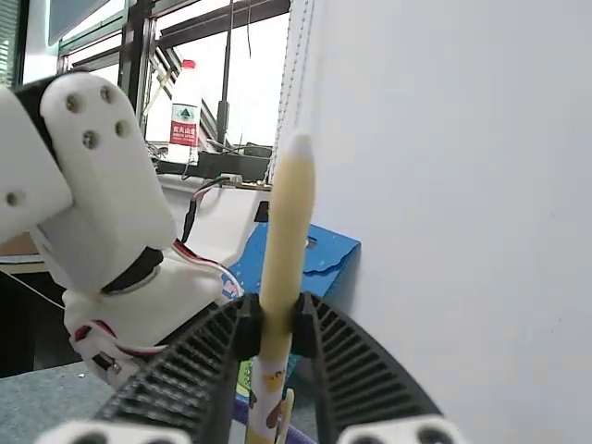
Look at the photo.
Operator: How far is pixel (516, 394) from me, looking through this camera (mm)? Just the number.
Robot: 419
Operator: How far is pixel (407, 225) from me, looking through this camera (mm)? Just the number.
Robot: 505
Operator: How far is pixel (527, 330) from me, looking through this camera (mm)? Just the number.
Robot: 413
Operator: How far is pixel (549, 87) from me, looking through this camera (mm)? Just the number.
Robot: 407
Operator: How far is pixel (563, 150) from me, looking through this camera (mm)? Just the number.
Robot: 397
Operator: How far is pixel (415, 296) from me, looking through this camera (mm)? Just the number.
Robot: 495
